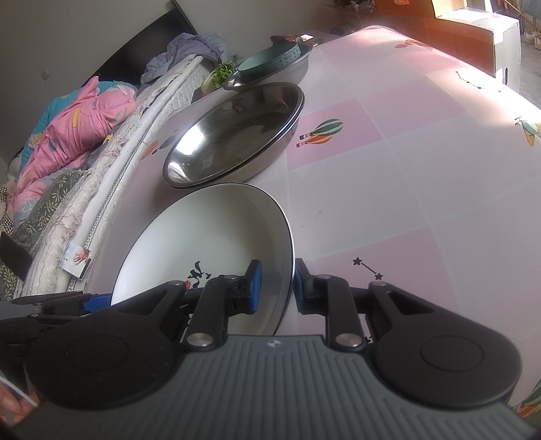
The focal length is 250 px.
**Pick the farther one: the point at (x=166, y=59) or the point at (x=217, y=83).
A: the point at (x=166, y=59)
B: the point at (x=217, y=83)**
A

**Tell me how far into the scene the point at (x=92, y=234) sits, measured from the camera.
A: 465 centimeters
B: 45 centimeters
C: 213 centimeters
D: 98 centimeters**
B

**In terms of distance to the camera, which is greater: the point at (x=171, y=67) or the point at (x=204, y=233)?
A: the point at (x=171, y=67)
B: the point at (x=204, y=233)**
A

**I need to know which of the point at (x=171, y=171) and the point at (x=149, y=165) is farther from the camera.
A: the point at (x=149, y=165)
B: the point at (x=171, y=171)**
A

**Length of the straight line joining the point at (x=166, y=59) and the point at (x=217, y=83)?
A: 63 centimeters
B: 197 centimeters
C: 112 centimeters**
C

**Give an estimate of the distance between the point at (x=171, y=171) and the point at (x=204, y=233).
A: 22 centimeters
B: 4 centimeters
C: 12 centimeters
D: 7 centimeters**
C

